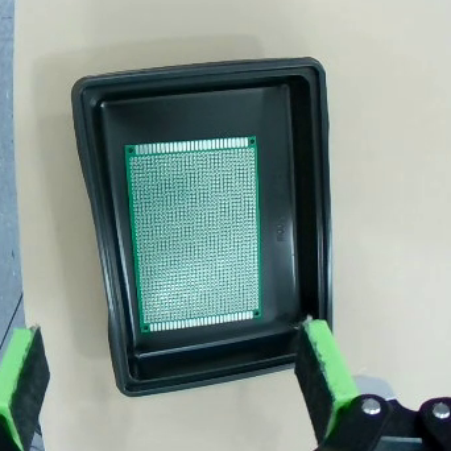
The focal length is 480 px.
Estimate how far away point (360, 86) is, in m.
0.29
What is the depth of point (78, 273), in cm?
28.4
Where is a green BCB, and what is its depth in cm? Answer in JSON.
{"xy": [195, 235], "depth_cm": 28.8}
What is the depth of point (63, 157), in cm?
27.1
